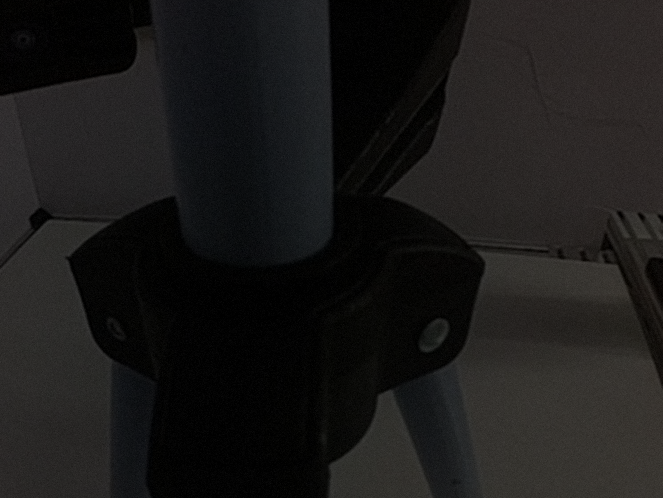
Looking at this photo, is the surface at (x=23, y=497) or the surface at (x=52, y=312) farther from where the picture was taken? The surface at (x=52, y=312)
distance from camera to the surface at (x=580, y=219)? 69.6 cm
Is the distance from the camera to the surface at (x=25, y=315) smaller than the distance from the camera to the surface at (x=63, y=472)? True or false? False
